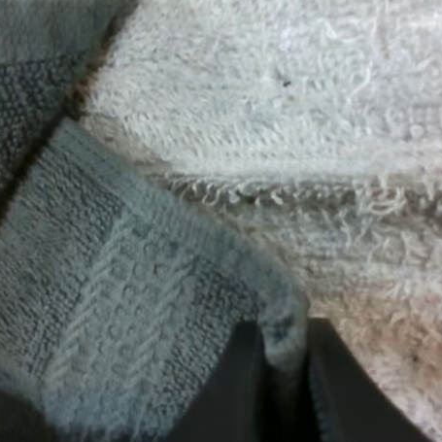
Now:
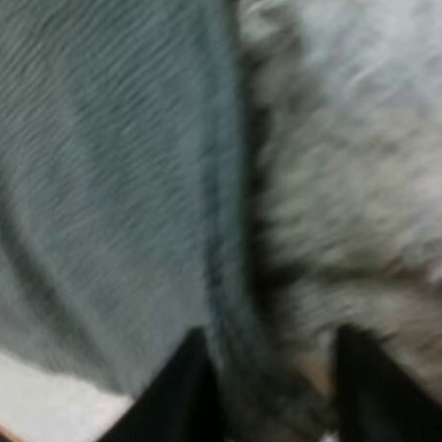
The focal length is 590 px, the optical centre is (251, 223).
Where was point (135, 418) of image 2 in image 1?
on the gripper
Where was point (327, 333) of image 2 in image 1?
out of view
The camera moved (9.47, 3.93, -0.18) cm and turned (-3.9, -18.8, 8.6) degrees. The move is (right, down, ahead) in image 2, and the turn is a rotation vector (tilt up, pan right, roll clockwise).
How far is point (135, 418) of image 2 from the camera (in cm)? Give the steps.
Same point in image 1: it moves with the camera, so can't triangulate
Estimated depth: about 7.9 cm
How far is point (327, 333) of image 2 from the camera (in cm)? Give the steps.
Same point in image 1: out of view, so can't triangulate
Estimated depth: about 11.3 cm
